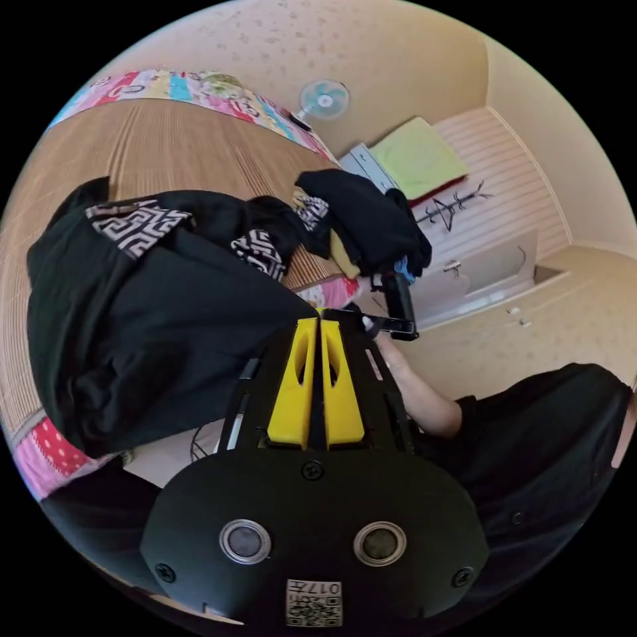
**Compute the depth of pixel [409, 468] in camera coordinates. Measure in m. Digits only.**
0.045

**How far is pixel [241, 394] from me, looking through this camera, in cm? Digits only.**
7.4

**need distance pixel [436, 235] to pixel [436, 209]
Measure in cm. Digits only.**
35.0

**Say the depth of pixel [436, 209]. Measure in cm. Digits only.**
188.0

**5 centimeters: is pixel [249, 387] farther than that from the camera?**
Yes.

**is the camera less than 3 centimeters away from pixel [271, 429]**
No.

